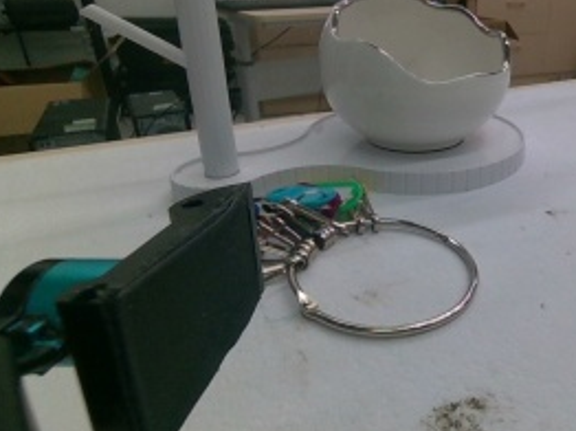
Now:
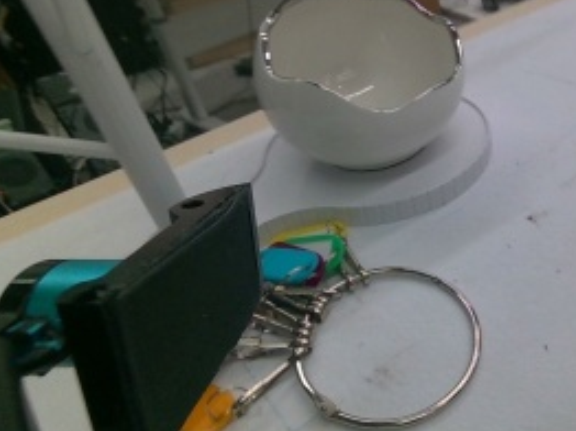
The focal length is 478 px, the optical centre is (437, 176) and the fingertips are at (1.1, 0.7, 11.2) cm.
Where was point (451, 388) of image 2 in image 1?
[435, 315]
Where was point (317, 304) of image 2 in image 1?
[325, 231]
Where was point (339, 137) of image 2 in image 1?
[383, 106]
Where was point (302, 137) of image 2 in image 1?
[350, 105]
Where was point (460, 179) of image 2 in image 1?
[488, 169]
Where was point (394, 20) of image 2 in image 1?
[454, 30]
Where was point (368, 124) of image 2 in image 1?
[411, 94]
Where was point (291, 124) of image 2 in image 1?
[343, 91]
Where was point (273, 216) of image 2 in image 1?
[303, 165]
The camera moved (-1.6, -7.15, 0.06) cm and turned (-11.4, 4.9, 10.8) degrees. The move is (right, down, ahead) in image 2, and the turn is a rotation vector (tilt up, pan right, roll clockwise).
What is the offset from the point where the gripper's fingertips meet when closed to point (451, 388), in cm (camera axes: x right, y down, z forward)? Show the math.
In image 1: (435, 315)
Lens distortion: small
With the camera's turn undone = (435, 315) rotated by (11.4, -4.9, -10.8) degrees = (411, 219)
Disparity in y = 219 - 388 = -169 px
Pixels from centre = 219 - 176 = 43 px
Depth = (focal length * move down - pixels from centre * move ahead) / disparity = (478 * (-7.15) - 43 * 0.06) / (-169) = (-3417.7 - 2.58) / (-169) = -3420.28 / (-169) = 20.2 cm
Right of the camera = (x - centre x) * depth / focal length = (451 - 437) * 20.2 / 478 = 0.6 cm
Down from the camera = (y - centre y) * depth / focal length = (388 - 176) * 20.2 / 478 = 9.0 cm
Offset = (right, down, depth) - fingertips = (0.6, 9.0, 20.2) - (1.1, 0.7, 11.2) = (-0.5, 8.3, 9.0) cm
Would closing now pinch that exact spot? no
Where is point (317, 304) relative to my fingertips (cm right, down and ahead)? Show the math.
In image 1: (325, 231)
Lens distortion: small
With the camera's turn undone = (325, 231) rotated by (11.4, -4.9, -10.8) degrees = (286, 161)
Disparity in y = 161 - 304 = -143 px
Pixels from centre = 161 - 176 = -15 px
Depth = (focal length * move down - pixels from centre * move ahead) / disparity = (478 * (-7.15) - (-15) * 0.06) / (-143) = (-3417.7 - (-0.9)) / (-143) = -3416.8 / (-143) = 23.9 cm
Right of the camera = (x - centre x) * depth / focal length = (317 - 437) * 23.9 / 478 = -6.0 cm
Down from the camera = (y - centre y) * depth / focal length = (304 - 176) * 23.9 / 478 = 6.4 cm
Offset = (right, down, depth) - fingertips = (-6.0, 6.4, 23.9) - (1.1, 0.7, 11.2) = (-7.1, 5.7, 12.7) cm
Would closing now pinch that exact spot? no
